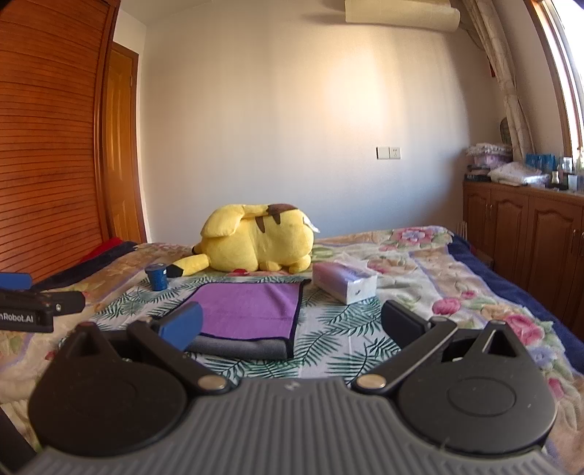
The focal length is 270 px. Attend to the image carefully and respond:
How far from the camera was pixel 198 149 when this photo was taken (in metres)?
1.833

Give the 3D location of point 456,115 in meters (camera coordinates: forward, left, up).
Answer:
(1.549, -1.177, 0.903)

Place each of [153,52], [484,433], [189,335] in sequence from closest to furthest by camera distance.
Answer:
1. [484,433]
2. [189,335]
3. [153,52]

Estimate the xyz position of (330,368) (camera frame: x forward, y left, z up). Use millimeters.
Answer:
(364, -53, -189)

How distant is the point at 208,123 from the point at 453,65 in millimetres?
1910

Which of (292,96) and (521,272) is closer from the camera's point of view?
(521,272)

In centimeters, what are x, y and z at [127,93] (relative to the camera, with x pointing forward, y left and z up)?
(162.6, 134.0, 117.5)

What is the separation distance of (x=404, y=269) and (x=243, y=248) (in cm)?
50.6

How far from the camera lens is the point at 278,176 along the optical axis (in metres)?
1.827

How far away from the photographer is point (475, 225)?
1.528 metres

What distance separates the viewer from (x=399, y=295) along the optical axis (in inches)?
24.29

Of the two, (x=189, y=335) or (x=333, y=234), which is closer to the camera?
(x=189, y=335)

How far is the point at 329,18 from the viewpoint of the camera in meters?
1.487

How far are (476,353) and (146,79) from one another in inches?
99.46

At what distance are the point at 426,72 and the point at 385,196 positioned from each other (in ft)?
3.289

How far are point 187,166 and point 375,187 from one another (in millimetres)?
1379

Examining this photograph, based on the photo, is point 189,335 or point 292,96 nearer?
point 189,335

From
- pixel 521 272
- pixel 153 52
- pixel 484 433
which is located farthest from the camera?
pixel 153 52

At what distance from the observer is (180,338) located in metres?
0.101

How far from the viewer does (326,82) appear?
5.349 feet

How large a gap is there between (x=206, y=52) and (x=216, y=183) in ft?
3.525

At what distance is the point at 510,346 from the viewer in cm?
6.2

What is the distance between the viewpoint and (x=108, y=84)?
139.4cm
